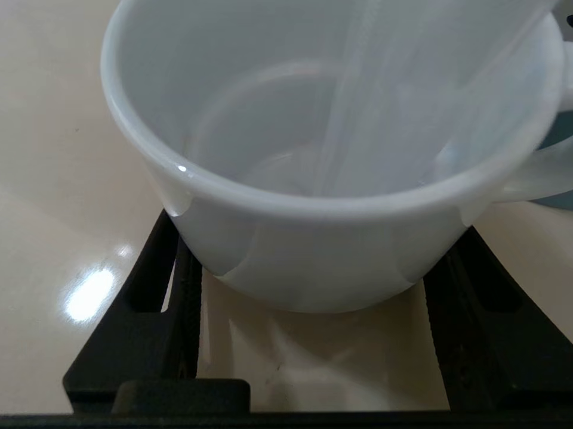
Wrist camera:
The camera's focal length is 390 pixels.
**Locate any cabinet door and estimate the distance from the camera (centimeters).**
Not in the image.

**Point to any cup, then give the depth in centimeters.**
(334,161), 14 centimetres

